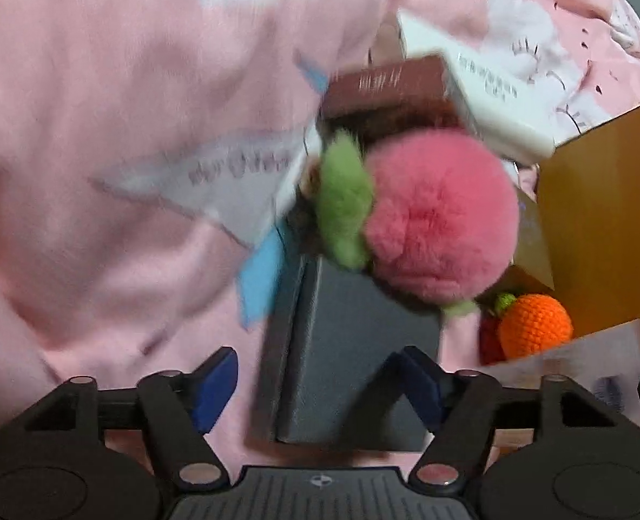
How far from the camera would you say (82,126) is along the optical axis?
2.80 inches

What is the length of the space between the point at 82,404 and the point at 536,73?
1.274ft

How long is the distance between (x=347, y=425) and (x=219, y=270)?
0.07 meters

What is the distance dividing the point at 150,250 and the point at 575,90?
0.41 metres

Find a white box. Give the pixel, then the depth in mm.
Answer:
(497, 94), 229 mm

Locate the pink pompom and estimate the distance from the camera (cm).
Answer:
[437, 218], 14.8 cm

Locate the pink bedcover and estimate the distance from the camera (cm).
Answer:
[48,143], 6.6 cm

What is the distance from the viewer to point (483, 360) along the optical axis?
0.705ft

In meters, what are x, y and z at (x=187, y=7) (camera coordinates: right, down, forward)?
(-0.031, -0.060, 0.079)

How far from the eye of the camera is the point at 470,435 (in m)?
0.07

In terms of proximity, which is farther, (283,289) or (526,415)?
(283,289)

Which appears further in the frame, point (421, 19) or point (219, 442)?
point (421, 19)

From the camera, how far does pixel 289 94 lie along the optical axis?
123 mm

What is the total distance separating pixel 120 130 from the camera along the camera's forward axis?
7.9 centimetres

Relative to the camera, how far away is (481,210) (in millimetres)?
146

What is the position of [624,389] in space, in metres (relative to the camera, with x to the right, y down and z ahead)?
(0.123, 0.052, 0.122)

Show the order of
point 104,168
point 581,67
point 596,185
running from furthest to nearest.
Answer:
point 581,67 > point 596,185 > point 104,168

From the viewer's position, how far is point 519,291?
21.1cm

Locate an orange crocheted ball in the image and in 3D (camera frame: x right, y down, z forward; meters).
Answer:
[535, 327], at (0.113, 0.035, 0.189)

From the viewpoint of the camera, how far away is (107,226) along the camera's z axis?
0.299 ft

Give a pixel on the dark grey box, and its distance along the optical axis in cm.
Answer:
(351, 359), 14.8 cm

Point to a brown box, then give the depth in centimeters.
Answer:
(389,89), 15.6 centimeters

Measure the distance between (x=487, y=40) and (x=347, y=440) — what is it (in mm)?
287
